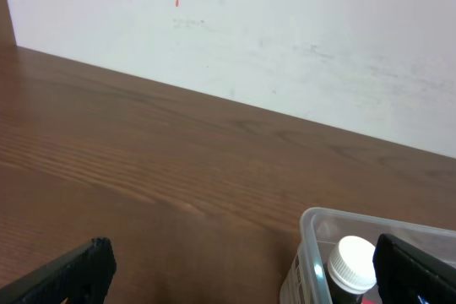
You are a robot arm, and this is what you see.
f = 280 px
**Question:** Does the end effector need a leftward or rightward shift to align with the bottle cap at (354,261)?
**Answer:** right

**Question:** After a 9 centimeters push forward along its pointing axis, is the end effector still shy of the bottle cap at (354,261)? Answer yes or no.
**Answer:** no

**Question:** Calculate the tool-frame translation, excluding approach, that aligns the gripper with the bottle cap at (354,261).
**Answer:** right: 7.0 centimeters, down: 5.8 centimeters

